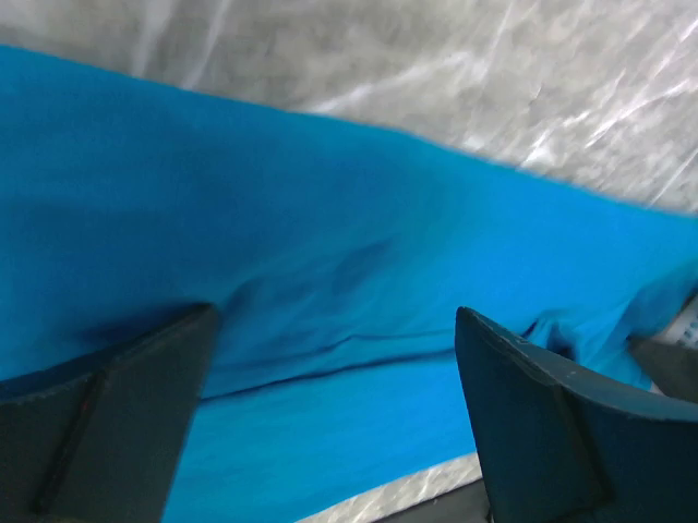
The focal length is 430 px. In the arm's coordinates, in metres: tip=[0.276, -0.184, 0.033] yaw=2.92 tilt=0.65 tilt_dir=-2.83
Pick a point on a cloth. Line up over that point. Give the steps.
Cloth: pixel (327, 283)
Going straight down, the gripper lands at: (304, 287)
Error right in the image ≈ 0.011 m
Error up in the image ≈ -0.002 m
Image right, in the arm's axes = (cos(yaw), sin(yaw)) = (cos(2.92), sin(2.92)) = (-0.976, 0.220)
Image up, in the arm's axes = (-sin(yaw), cos(yaw)) = (-0.220, -0.976)
Move = error right · image right + error up · image up = 0.011 · (-0.976, 0.220) + (-0.002) · (-0.220, -0.976) = (-0.010, 0.004) m
New position = tip + move = (0.276, -0.184) + (-0.010, 0.004) = (0.266, -0.180) m
Length of the move = √((-0.010)² + 0.004²) = 0.011 m
Lined up already (within 0.02 m)? 0.011 < 0.02, so yes
